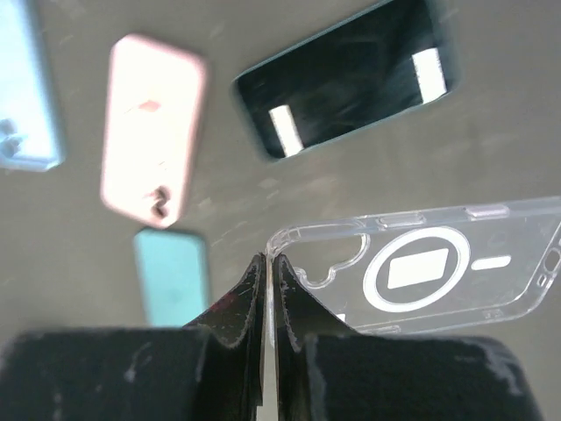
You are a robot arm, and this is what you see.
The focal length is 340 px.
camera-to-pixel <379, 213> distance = 280 mm
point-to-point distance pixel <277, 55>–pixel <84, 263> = 305 mm
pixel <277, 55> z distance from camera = 244 mm
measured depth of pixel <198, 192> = 310 mm
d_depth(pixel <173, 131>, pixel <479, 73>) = 56 mm
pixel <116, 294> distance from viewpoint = 387 mm
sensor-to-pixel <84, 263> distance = 379 mm
